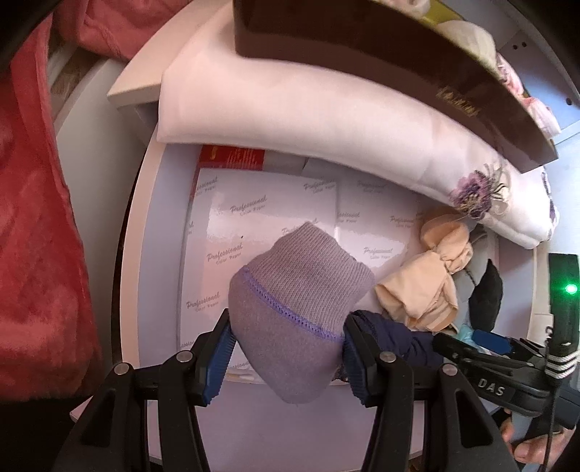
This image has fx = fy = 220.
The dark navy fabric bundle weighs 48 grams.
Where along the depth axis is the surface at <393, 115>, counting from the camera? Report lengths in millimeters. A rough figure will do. 107 mm.
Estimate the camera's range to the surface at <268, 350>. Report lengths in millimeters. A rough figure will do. 95 mm.
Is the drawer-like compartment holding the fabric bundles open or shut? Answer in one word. Open
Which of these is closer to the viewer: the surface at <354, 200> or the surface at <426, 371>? The surface at <426, 371>.
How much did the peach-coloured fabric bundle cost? The photo doesn't show what the peach-coloured bundle cost, so I can't tell.
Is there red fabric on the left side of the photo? Yes, red fabric hangs along the left side.
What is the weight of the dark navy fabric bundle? 48 grams
